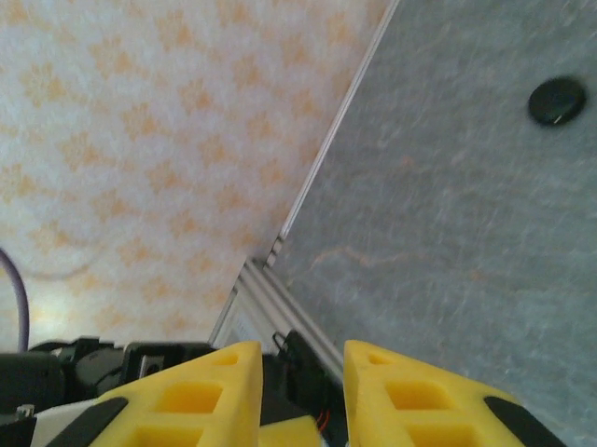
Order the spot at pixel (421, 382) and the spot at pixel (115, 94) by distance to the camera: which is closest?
The spot at pixel (421, 382), it seems.
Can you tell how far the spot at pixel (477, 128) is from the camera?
The depth is 0.430 meters.
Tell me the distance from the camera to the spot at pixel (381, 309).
The spot at pixel (381, 309) sits about 0.475 meters away.
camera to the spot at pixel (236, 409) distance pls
It's roughly 0.061 meters from the lens.
